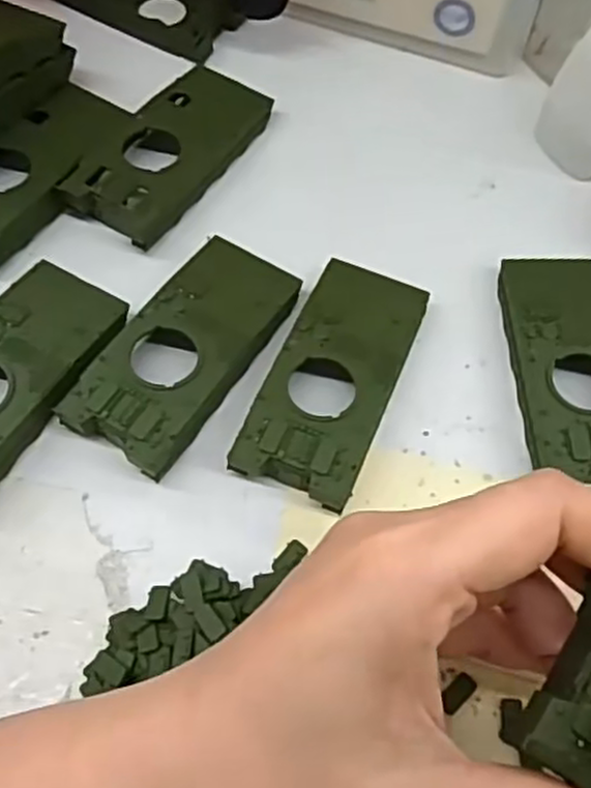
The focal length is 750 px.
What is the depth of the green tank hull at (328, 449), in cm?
29.7
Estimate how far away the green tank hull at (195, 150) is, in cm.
34.6
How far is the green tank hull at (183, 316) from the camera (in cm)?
30.1
